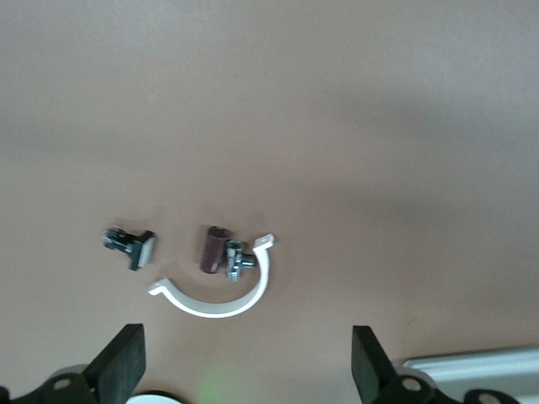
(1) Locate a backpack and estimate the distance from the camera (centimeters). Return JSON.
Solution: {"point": null, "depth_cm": null}
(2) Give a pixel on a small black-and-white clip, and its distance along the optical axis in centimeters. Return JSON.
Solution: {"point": [131, 245], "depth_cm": 48.1}
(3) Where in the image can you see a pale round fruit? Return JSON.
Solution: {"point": null}
